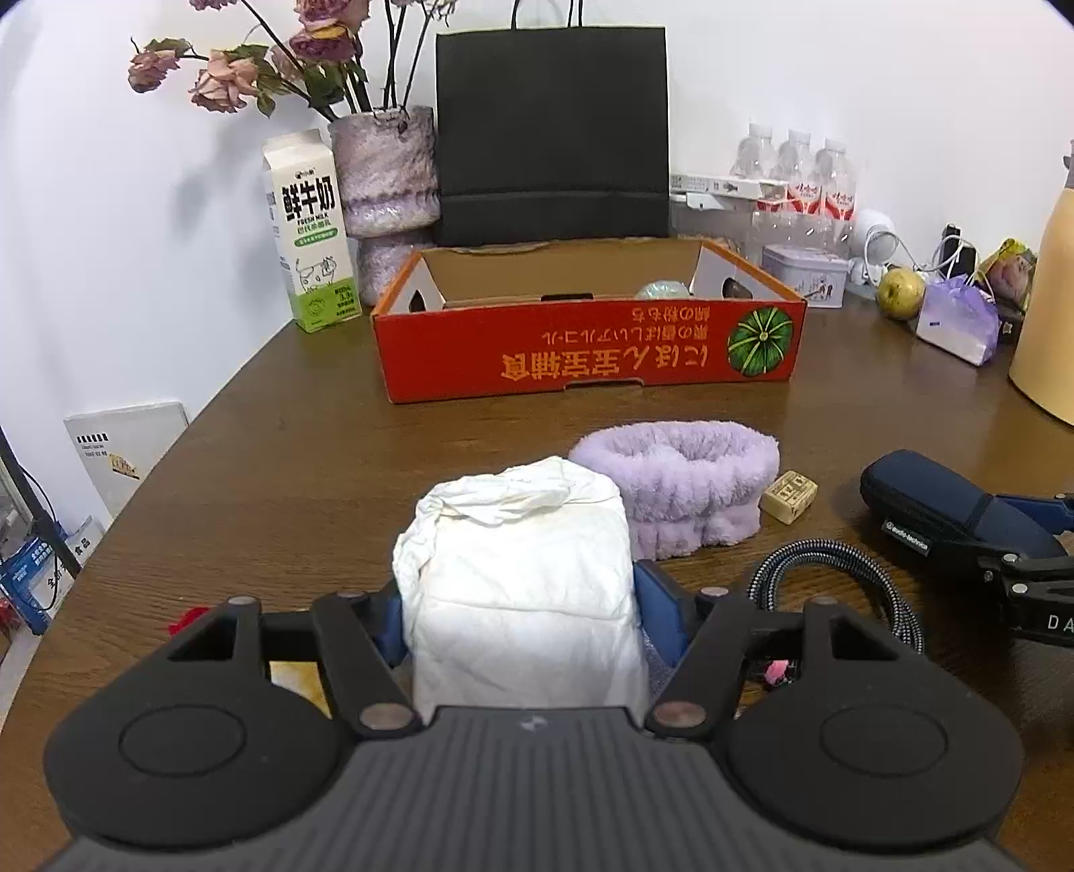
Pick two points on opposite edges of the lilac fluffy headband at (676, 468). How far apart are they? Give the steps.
Real size ≈ 6.3 cm
Edge pixels: (668, 421), (691, 554)
Size in the image = √((691 − 668)² + (554 − 421)²) = 135 px
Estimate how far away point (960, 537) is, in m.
0.167
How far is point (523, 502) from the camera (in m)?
0.141
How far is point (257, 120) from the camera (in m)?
0.511
